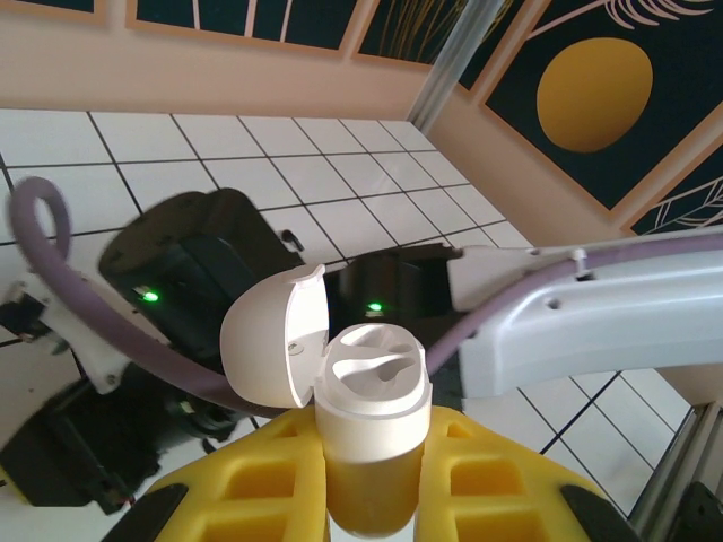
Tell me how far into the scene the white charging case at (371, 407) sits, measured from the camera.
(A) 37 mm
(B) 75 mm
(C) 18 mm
(B)
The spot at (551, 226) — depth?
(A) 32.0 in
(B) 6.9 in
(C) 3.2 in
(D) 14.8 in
(A)
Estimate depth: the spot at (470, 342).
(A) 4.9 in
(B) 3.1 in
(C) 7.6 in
(C)
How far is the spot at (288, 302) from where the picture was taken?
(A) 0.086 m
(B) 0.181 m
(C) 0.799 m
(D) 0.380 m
(A)
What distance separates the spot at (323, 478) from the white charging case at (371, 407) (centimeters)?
1.4 cm.
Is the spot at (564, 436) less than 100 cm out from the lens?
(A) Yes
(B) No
(A)
